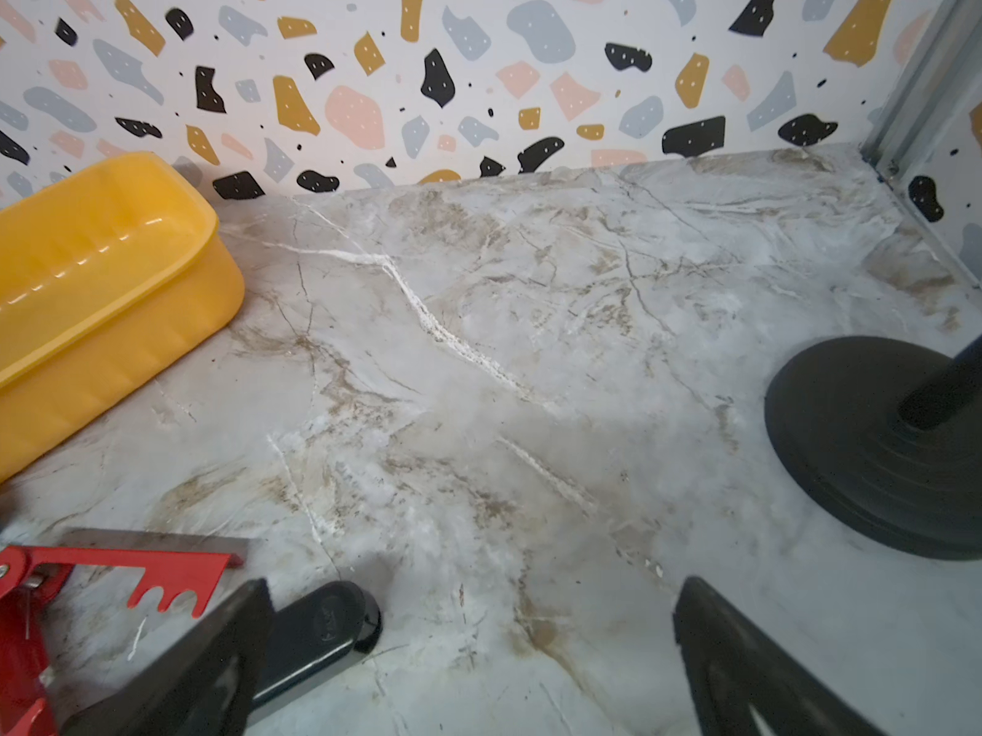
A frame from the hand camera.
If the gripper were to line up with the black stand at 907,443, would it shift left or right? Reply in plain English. Measured against the claw, the black stand at 907,443 lies right.
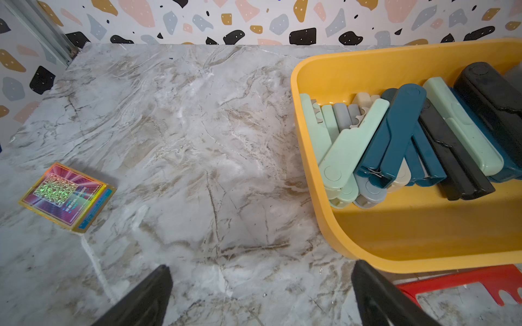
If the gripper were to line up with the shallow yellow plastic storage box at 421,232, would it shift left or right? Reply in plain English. Measured against the claw, the shallow yellow plastic storage box lies right.
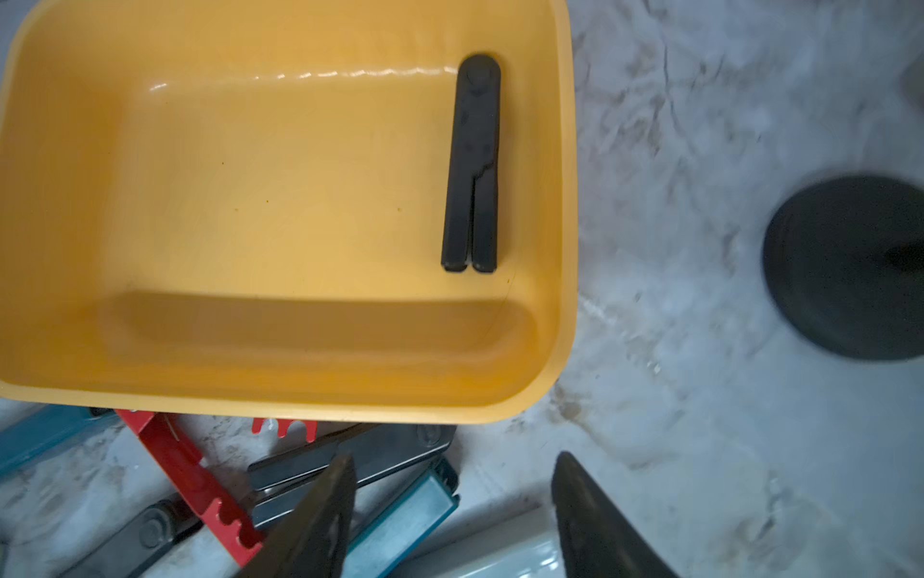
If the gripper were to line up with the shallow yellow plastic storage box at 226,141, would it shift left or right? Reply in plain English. Measured against the claw, the shallow yellow plastic storage box lies left.
